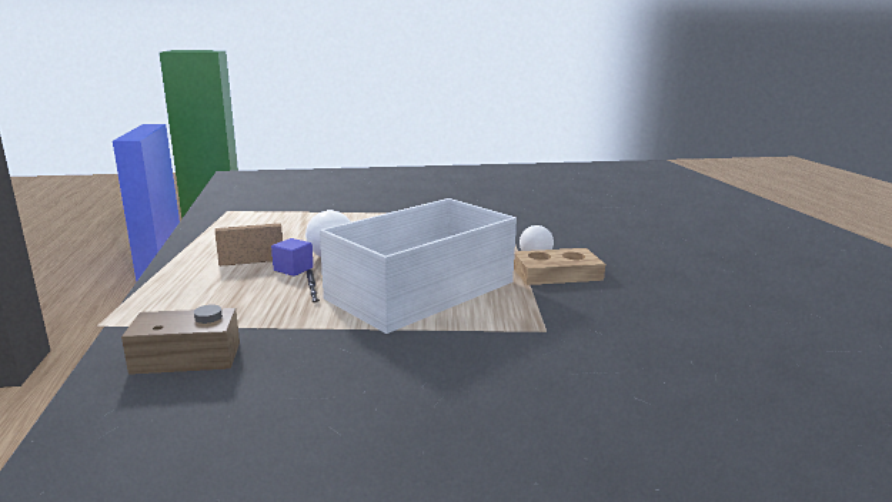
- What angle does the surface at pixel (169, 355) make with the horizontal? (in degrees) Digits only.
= 90
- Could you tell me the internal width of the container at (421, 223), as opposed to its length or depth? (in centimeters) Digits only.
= 9.5
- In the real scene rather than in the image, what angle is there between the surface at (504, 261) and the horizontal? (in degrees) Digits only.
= 90
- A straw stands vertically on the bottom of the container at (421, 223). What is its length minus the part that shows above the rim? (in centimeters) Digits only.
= 7.0
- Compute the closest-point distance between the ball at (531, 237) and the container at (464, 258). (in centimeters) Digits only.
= 5.8
